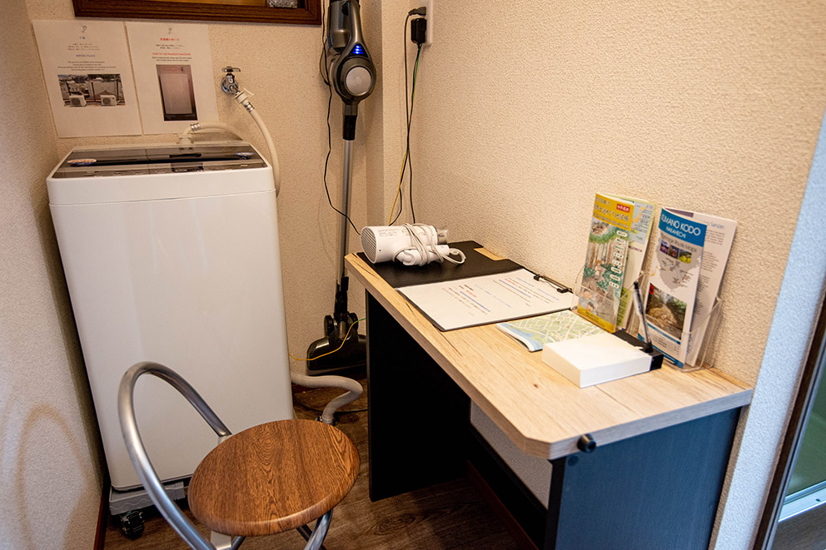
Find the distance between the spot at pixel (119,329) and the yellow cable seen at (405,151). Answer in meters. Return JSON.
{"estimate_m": 0.843}
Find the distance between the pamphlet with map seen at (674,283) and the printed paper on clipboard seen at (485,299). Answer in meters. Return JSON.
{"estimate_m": 0.326}
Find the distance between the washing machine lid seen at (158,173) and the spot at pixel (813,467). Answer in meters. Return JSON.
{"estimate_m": 1.472}
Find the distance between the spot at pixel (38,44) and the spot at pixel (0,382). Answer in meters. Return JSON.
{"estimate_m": 0.915}
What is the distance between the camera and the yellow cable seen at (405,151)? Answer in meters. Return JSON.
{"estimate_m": 1.757}
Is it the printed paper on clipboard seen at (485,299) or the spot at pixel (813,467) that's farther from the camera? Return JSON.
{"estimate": "spot at pixel (813,467)"}
